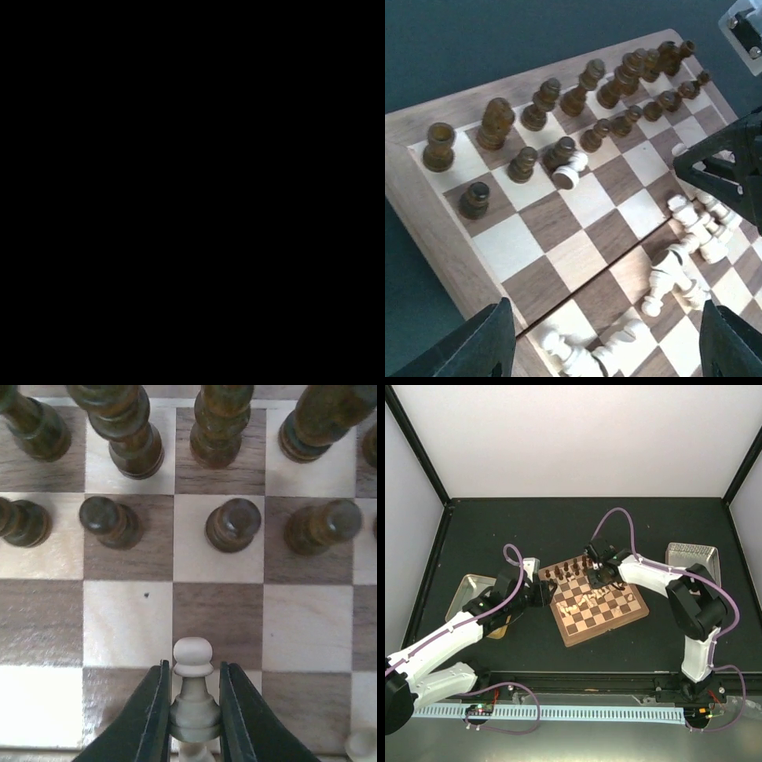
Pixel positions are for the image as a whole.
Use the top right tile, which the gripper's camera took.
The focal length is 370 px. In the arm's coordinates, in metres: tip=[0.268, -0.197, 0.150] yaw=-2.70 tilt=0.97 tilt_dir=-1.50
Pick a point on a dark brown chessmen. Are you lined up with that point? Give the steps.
Dark brown chessmen: pixel (498, 123)
Going straight down, the gripper lands at: (505, 342)
Offset right in the picture: about -0.025 m
Offset up in the picture: about 0.110 m
Picture right, in the arm's axes = (cos(yaw), sin(yaw)) = (cos(-2.70), sin(-2.70)) = (-0.904, -0.427)
Picture up, in the arm's axes = (-sin(yaw), cos(yaw)) = (0.427, -0.904)
Move = offset right * picture right + offset up * picture up = -0.025 * (-0.904, -0.427) + 0.110 * (0.427, -0.904) = (0.070, -0.089) m
New position = tip + move = (0.268, -0.197) + (0.070, -0.089) = (0.338, -0.286) m
Distance to move = sqrt(0.070^2 + (-0.089)^2) = 0.113 m
Lined up (within 0.02 m)? 0.113 >= 0.02, so no
